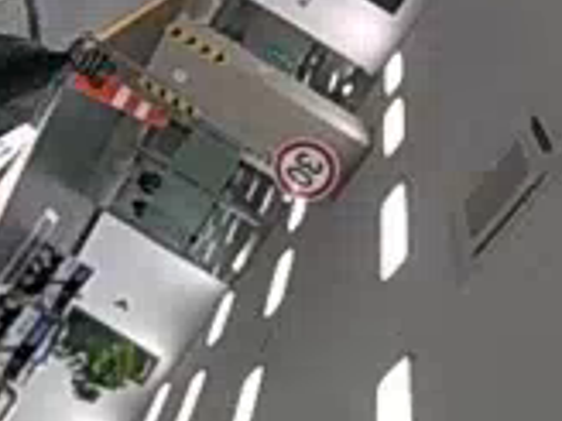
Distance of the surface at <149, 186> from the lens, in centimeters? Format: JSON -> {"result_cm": 920.0}
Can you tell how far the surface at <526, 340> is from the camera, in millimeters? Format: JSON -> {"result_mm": 3384}
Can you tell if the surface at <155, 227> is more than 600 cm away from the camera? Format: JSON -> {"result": true}
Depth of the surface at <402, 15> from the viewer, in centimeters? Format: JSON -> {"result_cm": 919.1}
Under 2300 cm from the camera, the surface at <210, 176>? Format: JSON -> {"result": true}
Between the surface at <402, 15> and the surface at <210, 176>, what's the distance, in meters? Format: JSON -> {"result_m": 3.109}
